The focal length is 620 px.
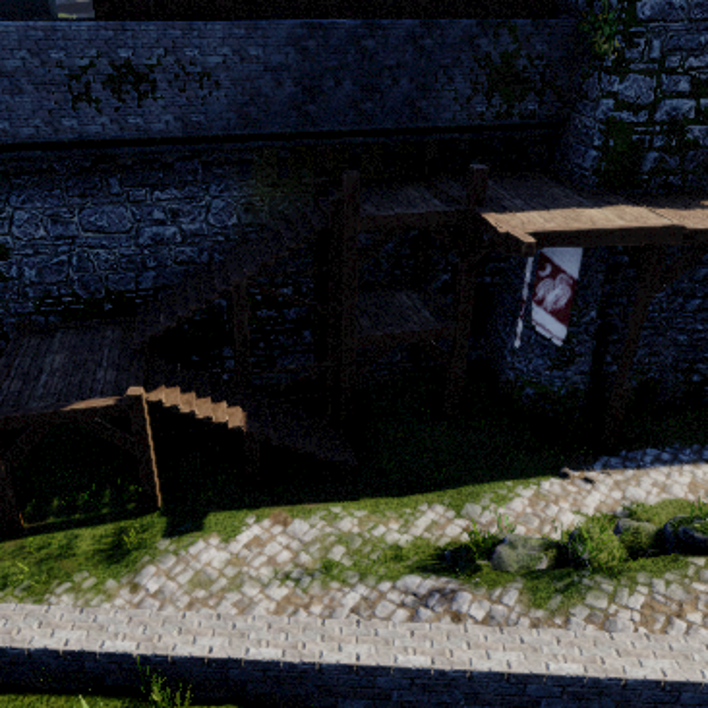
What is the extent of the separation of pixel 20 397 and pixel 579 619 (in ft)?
37.4

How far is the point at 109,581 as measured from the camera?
41.4 ft

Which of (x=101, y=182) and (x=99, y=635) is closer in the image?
(x=99, y=635)

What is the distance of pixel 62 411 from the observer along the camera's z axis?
12.3 meters

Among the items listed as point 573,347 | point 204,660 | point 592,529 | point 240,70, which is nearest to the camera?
point 204,660

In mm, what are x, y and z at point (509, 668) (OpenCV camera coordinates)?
(1515, 3077, 6464)

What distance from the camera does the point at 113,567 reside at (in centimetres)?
1289

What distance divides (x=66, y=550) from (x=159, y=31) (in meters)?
11.7

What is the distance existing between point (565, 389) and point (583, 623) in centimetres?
759

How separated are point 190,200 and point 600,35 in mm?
11146

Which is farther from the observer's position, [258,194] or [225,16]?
[258,194]

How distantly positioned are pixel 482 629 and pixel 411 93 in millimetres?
13170

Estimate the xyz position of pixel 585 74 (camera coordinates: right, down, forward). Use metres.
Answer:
(5.97, -7.33, 16.00)

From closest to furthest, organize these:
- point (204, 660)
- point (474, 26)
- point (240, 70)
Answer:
point (204, 660), point (240, 70), point (474, 26)

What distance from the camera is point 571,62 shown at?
1647cm

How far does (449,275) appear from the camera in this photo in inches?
762

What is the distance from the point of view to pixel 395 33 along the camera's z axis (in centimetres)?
1493

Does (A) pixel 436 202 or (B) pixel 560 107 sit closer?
(A) pixel 436 202

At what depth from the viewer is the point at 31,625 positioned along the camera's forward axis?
6.59 metres

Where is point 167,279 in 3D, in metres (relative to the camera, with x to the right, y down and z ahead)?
(-5.29, -2.15, 17.03)

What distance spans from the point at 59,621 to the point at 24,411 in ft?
22.1

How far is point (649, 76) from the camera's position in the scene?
48.9ft

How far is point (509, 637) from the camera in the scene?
6758mm
